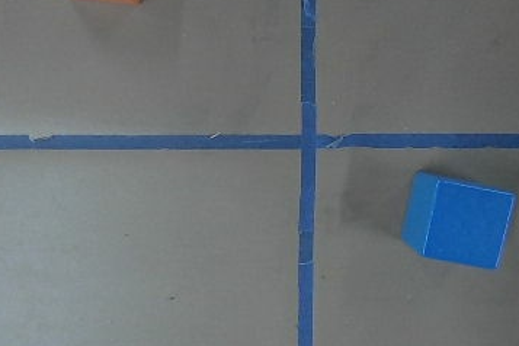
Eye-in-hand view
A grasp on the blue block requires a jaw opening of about 6.4 centimeters.
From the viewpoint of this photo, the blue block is 41.5 centimeters away.
